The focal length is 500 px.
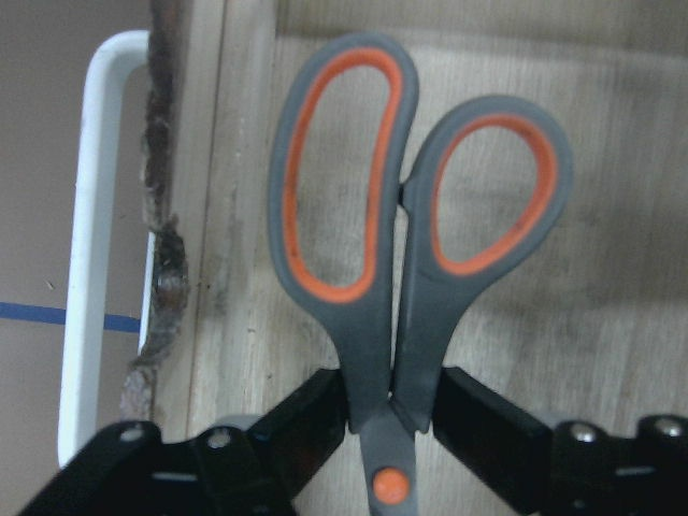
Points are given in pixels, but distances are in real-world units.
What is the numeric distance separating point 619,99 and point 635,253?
62mm

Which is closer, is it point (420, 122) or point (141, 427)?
point (141, 427)

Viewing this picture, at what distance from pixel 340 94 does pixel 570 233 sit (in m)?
0.108

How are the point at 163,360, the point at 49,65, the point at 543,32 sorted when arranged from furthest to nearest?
the point at 49,65, the point at 543,32, the point at 163,360

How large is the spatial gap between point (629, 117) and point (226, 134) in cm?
15.6

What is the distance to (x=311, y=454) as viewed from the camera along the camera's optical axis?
0.120 m

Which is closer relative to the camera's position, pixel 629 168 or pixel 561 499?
pixel 561 499

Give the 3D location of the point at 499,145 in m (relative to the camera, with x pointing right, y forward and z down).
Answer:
(0.058, 0.201, -0.044)

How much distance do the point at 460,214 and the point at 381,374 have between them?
94 millimetres

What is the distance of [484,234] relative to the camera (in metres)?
0.203

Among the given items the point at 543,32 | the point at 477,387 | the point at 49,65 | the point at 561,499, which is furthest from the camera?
the point at 49,65

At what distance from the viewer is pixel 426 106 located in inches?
7.91

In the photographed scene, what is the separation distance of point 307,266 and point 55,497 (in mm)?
131

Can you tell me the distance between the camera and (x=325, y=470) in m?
0.212

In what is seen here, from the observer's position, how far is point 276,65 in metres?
0.202

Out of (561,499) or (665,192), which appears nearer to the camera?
(561,499)

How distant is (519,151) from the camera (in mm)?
201

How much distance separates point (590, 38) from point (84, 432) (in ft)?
0.800

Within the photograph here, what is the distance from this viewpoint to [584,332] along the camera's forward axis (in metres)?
0.205

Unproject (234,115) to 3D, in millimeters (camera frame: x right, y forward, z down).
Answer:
(-39, 167, -47)

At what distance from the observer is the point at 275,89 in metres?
0.202

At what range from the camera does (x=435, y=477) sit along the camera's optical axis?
21.1 cm

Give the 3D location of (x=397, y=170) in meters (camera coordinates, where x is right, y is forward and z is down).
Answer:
(0.011, 0.122, -0.021)
